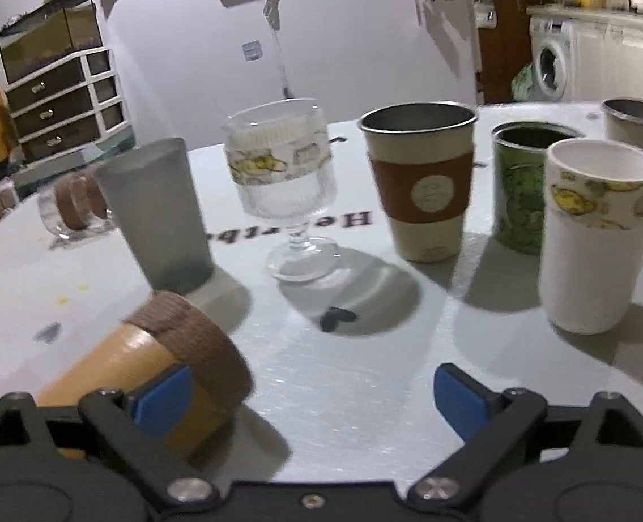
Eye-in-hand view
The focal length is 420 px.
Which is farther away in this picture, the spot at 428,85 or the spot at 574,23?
the spot at 574,23
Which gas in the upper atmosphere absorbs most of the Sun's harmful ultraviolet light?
Ozone
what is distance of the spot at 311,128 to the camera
26 centimetres
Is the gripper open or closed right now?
The gripper is open.
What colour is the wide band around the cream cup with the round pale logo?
Brown
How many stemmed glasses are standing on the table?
There is one stemmed glass standing on the table.
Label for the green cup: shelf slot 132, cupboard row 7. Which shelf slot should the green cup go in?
The green cup should go in shelf slot 132.
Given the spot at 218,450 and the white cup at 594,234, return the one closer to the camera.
the white cup at 594,234
